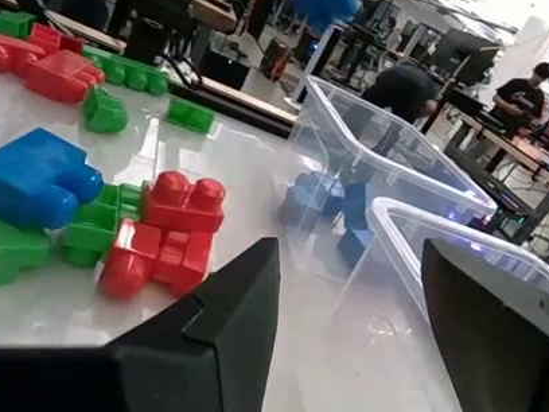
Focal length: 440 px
**Question:** With the camera looking straight north, which compass direction, west or east, leads from the blue block at pixel <32, 182> toward the red block at pixel <182, 206>? Format: JSON
**Answer:** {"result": "east"}

**Question:** If you swept your eyes up from the bottom edge of the picture, which of the green block at pixel <3, 249> or the blue block at pixel <32, 182> would you come to first? Format: JSON
**Answer:** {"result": "the green block"}

**Question:** In a left-right flipped copy of this picture, which side would the blue block at pixel <32, 182> be on relative to the red block at pixel <182, 206>, left or right? Format: JSON
**Answer:** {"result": "right"}

**Question:** Viewing this photo on a small screen that starts at the top and scrolls down, which of the green block at pixel <3, 249> or the blue block at pixel <32, 182> comes into view last? Format: JSON
**Answer:** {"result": "the green block"}

